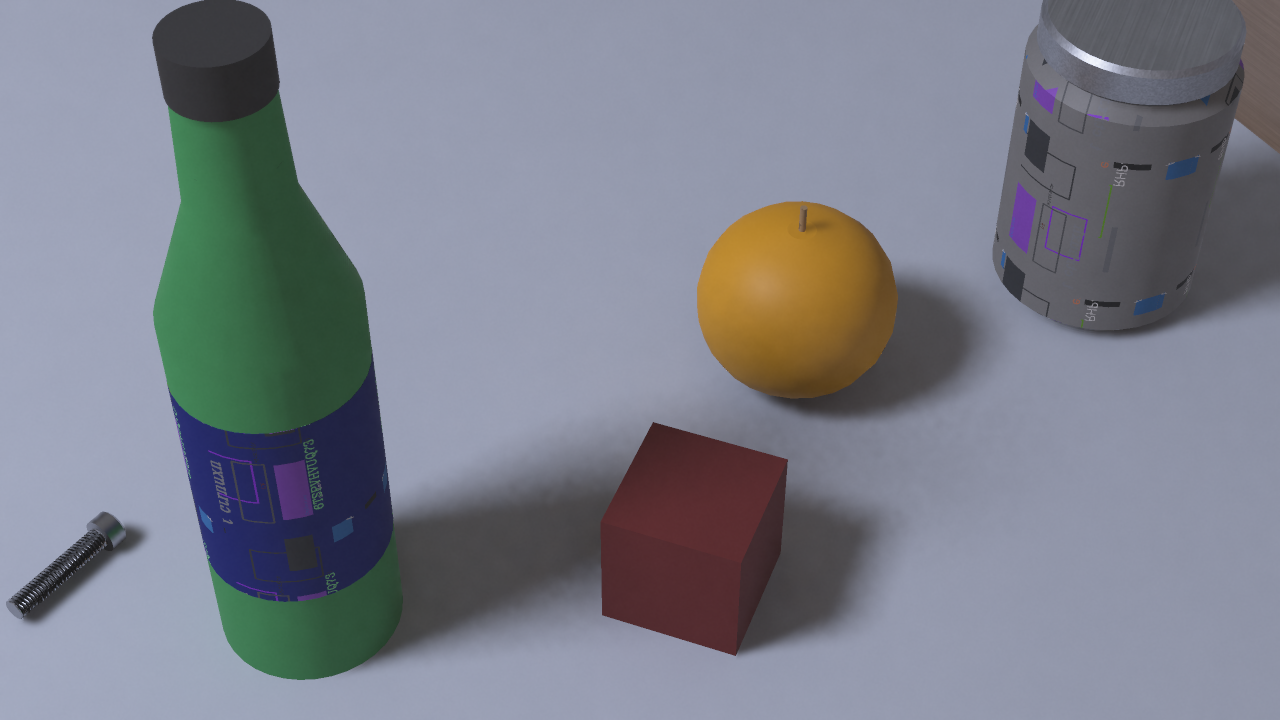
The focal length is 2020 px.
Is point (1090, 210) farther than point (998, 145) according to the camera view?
No

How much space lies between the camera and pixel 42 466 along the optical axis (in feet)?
2.359

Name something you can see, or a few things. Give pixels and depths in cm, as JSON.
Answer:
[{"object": "bolt", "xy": [68, 563], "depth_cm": 67.5}, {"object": "jar", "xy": [1116, 156], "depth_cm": 70.6}]

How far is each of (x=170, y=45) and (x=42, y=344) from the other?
0.287 m

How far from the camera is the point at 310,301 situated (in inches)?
21.84

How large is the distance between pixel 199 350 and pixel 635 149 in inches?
12.94

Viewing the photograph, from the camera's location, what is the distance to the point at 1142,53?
69.2cm

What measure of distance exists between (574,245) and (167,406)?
0.173m

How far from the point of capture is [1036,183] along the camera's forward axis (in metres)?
0.735

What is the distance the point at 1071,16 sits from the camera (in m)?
0.707

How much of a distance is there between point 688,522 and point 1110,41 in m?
0.226

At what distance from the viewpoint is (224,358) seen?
0.554 metres

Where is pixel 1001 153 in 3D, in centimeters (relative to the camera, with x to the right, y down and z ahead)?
(15.2, -8.7, 84.8)

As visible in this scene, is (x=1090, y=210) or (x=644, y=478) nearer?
(x=644, y=478)

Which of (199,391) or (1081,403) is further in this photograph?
(1081,403)

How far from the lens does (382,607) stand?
0.650m

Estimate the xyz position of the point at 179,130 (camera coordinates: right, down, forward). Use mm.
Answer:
(-119, -59, 521)

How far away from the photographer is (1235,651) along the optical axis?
26.03 inches
